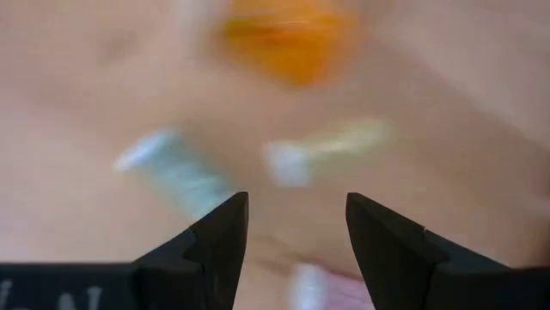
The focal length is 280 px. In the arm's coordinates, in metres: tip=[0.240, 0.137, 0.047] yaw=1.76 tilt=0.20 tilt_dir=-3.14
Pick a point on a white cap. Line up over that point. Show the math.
White cap: at (285, 154)
Spot straight below the gripper: (288, 169)
Gap right in the image ~ -0.001 m
Gap up in the image ~ 0.009 m
Image right, in the arm's axes = (cos(yaw), sin(yaw)) = (cos(1.76), sin(1.76)) = (-0.188, 0.982)
Image up, in the arm's axes = (-sin(yaw), cos(yaw)) = (-0.982, -0.188)
Move = gap right * image right + gap up * image up = -0.001 * (-0.188, 0.982) + 0.009 * (-0.982, -0.188) = (-0.009, -0.003) m
Goal = tip + move = (0.240, 0.137) + (-0.009, -0.003) = (0.231, 0.134) m
Distance to move = sqrt((-0.009)**2 + (-0.003)**2) = 0.009 m
Lined up before the move (within 0.02 m)? 0.009 < 0.02, so yes
